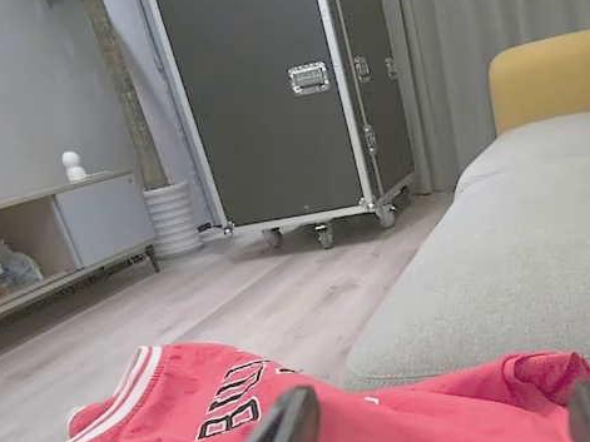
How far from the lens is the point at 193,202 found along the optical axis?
13.140 feet

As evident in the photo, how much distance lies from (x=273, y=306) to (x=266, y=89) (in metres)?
0.998

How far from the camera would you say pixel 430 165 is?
11.810 feet

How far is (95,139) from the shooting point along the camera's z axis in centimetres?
354.2

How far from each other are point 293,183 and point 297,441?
268.1 centimetres

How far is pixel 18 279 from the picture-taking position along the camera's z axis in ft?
8.905

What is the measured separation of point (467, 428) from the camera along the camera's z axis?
0.290 metres

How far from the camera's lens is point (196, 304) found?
2.411 m

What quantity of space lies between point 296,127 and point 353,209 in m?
0.397

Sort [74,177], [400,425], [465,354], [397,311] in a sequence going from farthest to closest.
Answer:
[74,177] > [397,311] > [465,354] > [400,425]

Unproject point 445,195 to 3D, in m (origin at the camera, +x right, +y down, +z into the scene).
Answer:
(0.791, -0.144, 3.319)

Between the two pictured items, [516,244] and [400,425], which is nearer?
[400,425]

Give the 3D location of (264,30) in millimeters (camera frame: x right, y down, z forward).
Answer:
(-96, -716, 2669)

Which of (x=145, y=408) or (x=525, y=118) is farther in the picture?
(x=525, y=118)

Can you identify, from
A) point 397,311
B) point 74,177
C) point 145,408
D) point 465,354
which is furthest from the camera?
point 74,177

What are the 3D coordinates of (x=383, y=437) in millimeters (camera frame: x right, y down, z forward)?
(42, 107, 296)

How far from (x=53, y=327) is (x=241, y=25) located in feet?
4.528

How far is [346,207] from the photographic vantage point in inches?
106.44

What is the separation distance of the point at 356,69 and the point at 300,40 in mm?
258

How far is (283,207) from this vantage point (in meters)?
2.812

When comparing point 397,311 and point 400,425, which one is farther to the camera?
point 397,311

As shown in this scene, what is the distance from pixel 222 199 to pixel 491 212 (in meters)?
1.994

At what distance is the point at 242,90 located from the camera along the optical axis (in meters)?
2.765
